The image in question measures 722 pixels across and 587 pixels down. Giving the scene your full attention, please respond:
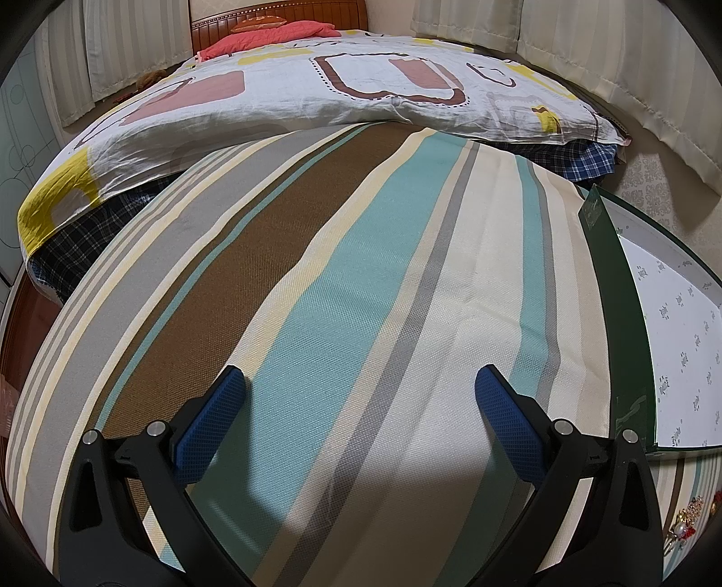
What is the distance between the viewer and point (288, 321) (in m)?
0.13

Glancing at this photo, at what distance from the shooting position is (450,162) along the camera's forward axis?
229 millimetres

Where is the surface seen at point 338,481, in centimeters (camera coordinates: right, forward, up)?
(-0.9, 8.8, -7.2)

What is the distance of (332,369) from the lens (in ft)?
0.38

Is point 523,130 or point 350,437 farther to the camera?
point 523,130

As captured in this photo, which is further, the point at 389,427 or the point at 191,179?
the point at 191,179

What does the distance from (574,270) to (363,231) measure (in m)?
0.15

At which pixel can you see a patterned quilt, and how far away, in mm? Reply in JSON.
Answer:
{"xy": [315, 99], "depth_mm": 293}

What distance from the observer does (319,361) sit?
0.12 m

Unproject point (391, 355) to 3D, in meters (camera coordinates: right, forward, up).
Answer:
(0.013, 0.118, -0.027)

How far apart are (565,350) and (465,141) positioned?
0.27m

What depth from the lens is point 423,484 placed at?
0.09 m

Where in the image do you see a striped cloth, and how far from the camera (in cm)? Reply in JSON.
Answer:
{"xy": [315, 270], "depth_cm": 14.6}

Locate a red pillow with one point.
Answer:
[270,35]

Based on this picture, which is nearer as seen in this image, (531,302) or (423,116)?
(531,302)

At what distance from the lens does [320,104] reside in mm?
292

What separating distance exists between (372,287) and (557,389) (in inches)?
4.30

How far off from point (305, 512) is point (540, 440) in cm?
8.6

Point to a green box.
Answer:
(618, 316)

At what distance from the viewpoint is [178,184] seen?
0.21 m

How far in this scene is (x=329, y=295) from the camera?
13.6 cm
